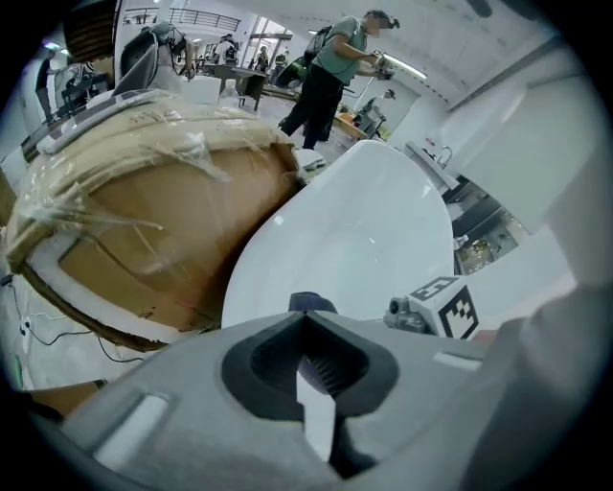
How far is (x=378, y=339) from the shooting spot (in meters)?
0.063

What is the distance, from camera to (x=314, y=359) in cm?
9.2

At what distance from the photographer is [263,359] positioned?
0.061m

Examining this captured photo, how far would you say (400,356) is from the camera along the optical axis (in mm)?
48

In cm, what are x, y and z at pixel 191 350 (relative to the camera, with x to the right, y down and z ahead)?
(-5.5, 5.1, 4.9)

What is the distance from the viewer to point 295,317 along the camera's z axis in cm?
9.2

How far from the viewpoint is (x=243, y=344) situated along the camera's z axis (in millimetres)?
59

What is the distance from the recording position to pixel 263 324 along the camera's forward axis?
8.1 cm

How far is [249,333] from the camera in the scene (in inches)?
2.75

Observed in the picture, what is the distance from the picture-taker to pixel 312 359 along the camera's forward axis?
94 millimetres
